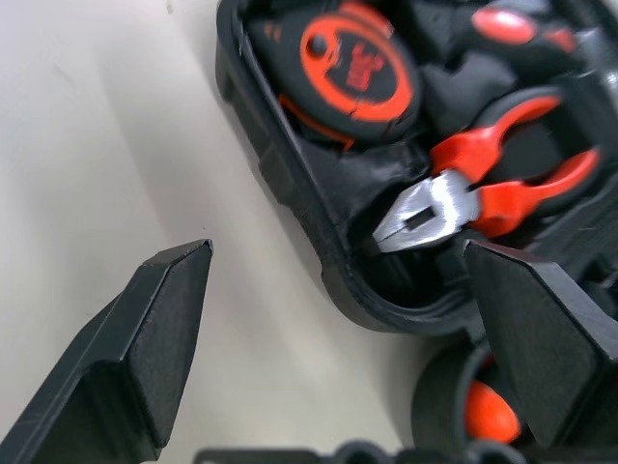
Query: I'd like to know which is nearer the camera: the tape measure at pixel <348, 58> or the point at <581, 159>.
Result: The tape measure at pixel <348, 58>, I think.
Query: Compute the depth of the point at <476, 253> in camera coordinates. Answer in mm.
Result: Around 100 millimeters.
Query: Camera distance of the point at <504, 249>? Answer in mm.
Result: Close to 91 millimeters.
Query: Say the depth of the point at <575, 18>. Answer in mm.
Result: Depth: 192 millimeters.
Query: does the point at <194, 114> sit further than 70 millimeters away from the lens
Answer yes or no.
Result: yes
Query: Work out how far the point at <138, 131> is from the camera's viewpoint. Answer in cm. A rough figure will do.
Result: Approximately 14 centimeters.
